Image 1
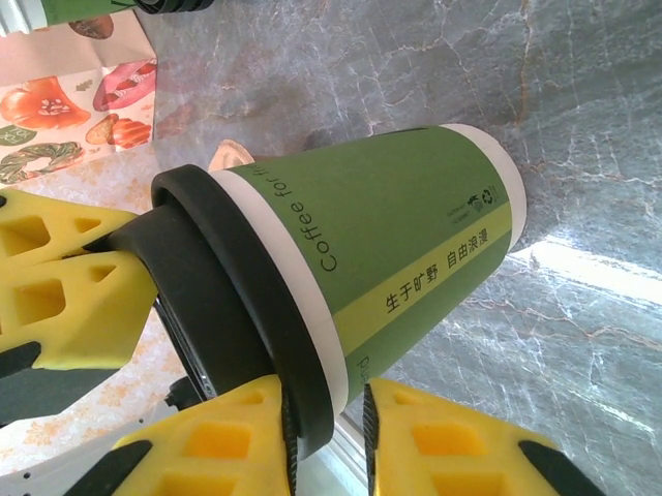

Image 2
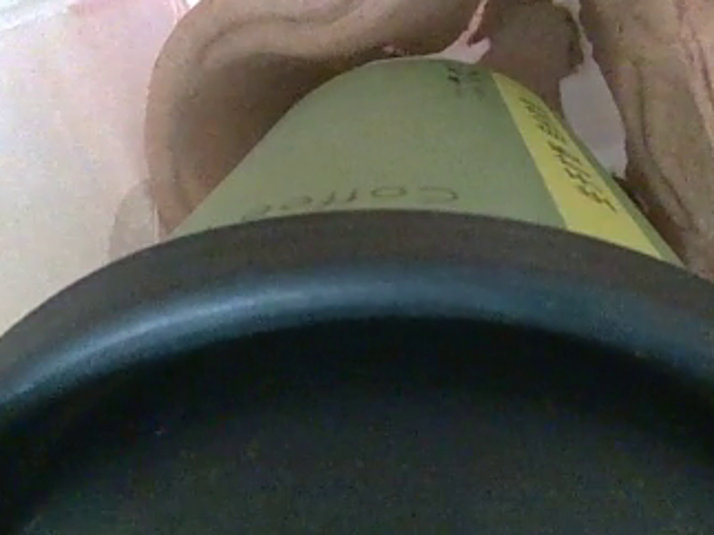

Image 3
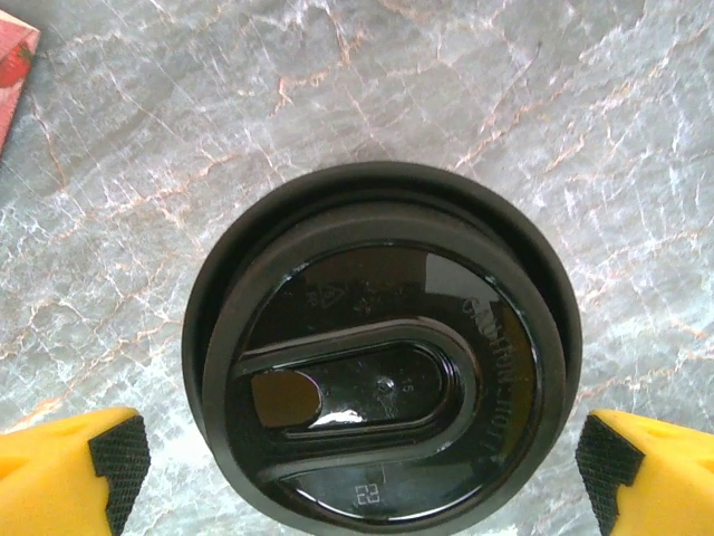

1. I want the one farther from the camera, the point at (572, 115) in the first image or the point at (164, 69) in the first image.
the point at (164, 69) in the first image
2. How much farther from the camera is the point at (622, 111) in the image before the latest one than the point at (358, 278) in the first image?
5.5 cm
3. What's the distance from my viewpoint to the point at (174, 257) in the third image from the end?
roughly 9.0 cm
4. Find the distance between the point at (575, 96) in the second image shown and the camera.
roughly 15.3 cm
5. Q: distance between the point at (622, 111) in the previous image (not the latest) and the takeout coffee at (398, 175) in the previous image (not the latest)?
roughly 8.4 cm
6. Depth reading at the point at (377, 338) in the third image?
roughly 11.1 cm
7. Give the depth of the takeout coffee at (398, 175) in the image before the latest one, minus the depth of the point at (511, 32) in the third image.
-10.4 cm
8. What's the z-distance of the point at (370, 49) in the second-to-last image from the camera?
roughly 15.2 cm
